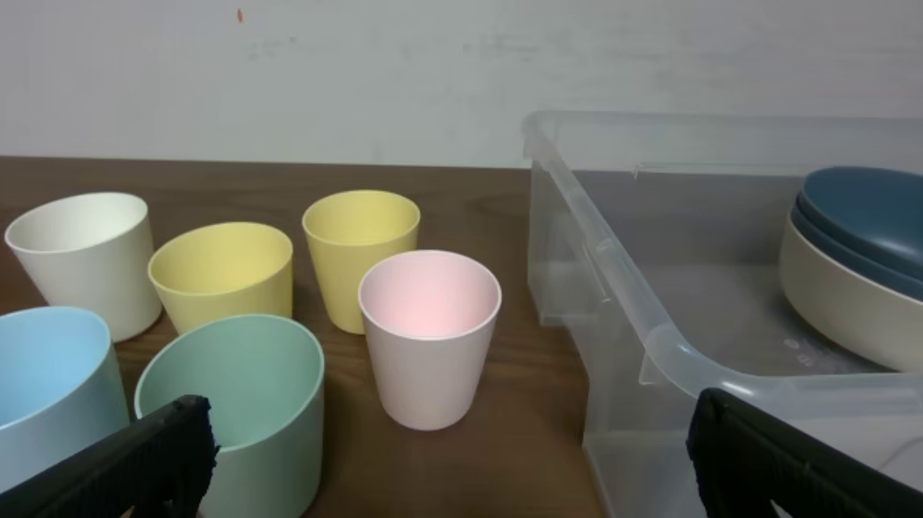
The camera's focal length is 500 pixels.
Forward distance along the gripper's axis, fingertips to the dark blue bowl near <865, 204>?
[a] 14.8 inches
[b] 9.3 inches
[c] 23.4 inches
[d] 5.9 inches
[b] 9.3 inches
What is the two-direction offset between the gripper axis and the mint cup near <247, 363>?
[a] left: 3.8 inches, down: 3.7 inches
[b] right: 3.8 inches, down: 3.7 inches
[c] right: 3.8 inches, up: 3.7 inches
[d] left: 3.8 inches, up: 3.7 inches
[a] left: 3.8 inches, down: 3.7 inches
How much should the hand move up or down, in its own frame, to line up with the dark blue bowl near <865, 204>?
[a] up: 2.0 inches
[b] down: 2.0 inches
[b] down: 2.0 inches
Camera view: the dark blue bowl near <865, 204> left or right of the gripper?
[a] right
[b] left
[a] right
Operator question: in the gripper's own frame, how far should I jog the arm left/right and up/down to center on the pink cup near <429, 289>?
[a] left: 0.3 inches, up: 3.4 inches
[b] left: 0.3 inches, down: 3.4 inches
[b] left: 0.3 inches, down: 3.4 inches
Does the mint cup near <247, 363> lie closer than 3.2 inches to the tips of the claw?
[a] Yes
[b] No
[b] No
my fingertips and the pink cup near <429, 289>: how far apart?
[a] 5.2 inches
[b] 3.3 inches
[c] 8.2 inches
[c] 8.2 inches
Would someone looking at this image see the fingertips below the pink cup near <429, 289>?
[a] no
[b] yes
[b] yes
